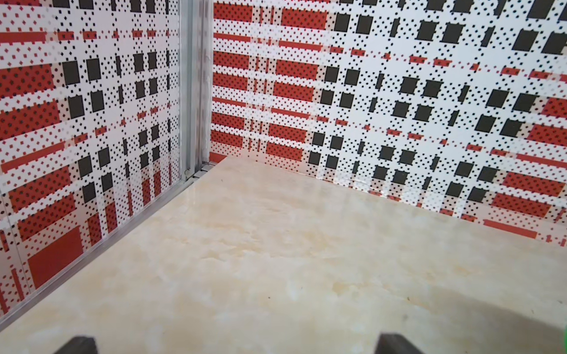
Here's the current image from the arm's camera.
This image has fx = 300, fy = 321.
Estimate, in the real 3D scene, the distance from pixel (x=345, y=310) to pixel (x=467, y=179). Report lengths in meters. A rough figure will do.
0.32

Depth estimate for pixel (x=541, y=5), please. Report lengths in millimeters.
417

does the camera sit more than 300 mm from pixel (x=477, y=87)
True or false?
true

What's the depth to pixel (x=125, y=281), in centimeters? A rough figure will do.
27

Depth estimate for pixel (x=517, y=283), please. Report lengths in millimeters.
393

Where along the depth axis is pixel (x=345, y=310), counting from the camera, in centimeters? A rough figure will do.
30

